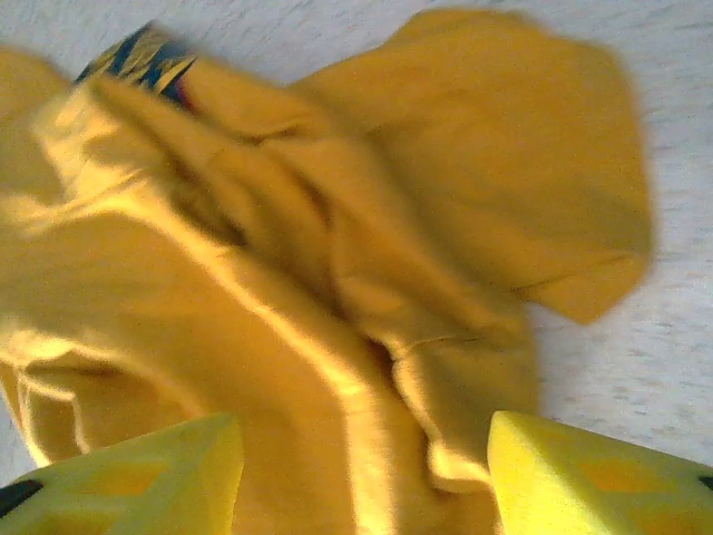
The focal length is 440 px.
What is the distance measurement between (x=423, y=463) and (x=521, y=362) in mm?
55

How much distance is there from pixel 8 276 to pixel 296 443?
7.94 inches

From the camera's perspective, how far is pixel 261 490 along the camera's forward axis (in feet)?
0.615

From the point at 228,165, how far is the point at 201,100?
0.112 ft

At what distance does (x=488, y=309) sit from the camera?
0.173 metres

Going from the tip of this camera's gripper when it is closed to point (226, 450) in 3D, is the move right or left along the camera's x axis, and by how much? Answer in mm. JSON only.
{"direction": "left", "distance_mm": 27}

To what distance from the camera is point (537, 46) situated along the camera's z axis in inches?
6.96

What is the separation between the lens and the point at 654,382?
17.5cm

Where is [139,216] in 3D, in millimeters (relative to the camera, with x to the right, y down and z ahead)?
(-99, -25, 196)

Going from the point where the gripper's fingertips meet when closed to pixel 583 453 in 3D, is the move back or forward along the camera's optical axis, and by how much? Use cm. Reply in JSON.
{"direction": "back", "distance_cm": 2.2}

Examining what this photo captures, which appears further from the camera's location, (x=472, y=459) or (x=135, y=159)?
(x=135, y=159)

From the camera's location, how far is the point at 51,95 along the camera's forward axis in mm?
300

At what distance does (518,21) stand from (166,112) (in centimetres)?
15.8

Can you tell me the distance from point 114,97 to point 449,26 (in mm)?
156

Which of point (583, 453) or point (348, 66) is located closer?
point (583, 453)

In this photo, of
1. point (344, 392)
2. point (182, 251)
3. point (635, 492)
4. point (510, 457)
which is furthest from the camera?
point (182, 251)

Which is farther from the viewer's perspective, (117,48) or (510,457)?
(117,48)

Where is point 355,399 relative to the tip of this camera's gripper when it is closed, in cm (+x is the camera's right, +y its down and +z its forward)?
(-0.2, 1.3, 7.1)

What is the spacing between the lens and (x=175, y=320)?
0.202 meters

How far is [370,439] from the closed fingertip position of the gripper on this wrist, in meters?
0.075

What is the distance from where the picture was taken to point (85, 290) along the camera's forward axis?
22.3cm

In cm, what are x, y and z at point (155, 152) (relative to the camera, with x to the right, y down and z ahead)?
(-9.0, -5.3, 19.3)

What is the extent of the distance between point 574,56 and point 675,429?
0.156 meters

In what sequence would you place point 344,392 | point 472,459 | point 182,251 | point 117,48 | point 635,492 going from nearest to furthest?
point 635,492
point 472,459
point 344,392
point 182,251
point 117,48

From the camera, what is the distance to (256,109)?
0.188 meters

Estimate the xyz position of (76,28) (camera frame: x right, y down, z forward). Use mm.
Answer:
(-199, -172, 305)

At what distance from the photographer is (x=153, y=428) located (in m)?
0.203
